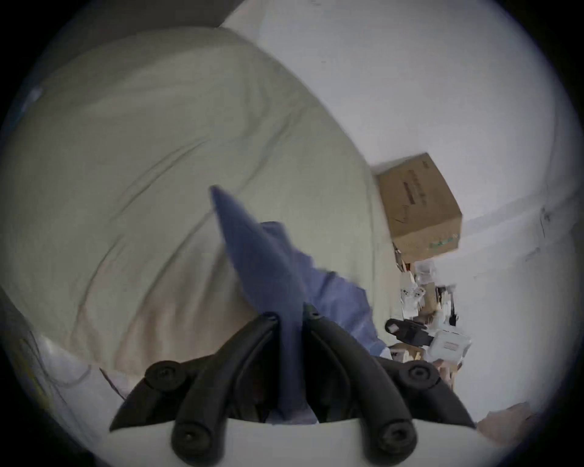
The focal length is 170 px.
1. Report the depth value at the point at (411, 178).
101.1 cm
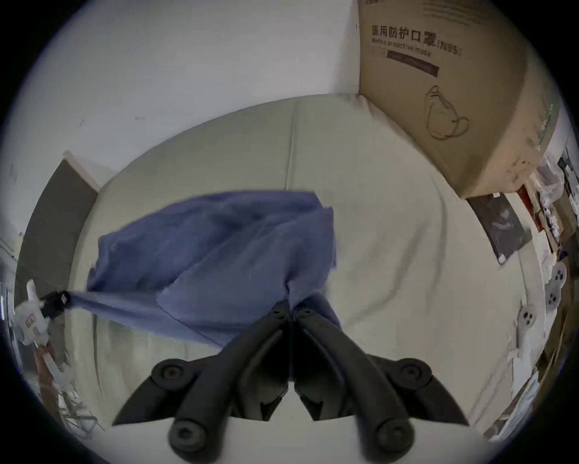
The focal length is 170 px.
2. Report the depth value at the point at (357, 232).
23.4 cm
